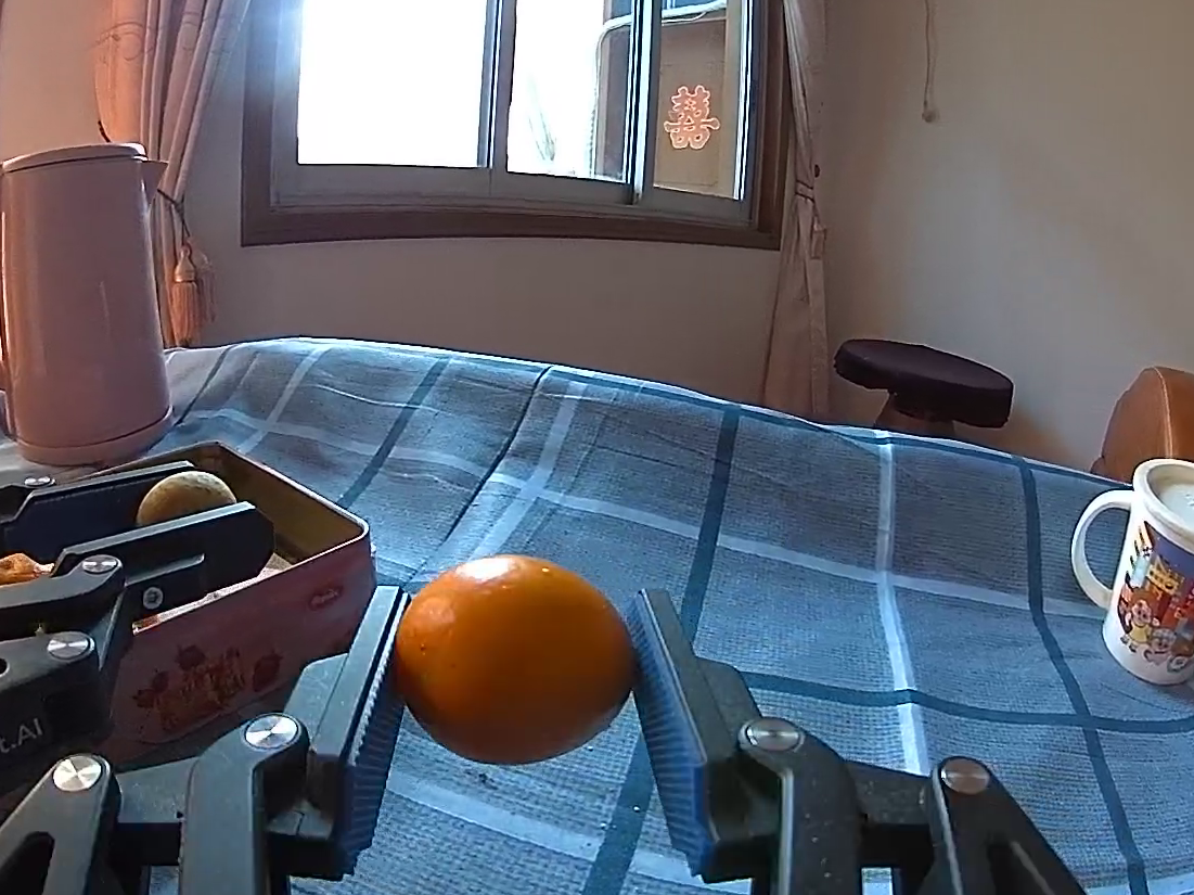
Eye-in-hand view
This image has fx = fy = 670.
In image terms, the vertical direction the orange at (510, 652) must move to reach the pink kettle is up.
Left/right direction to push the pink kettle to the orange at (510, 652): right.
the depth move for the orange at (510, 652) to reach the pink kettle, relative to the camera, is farther
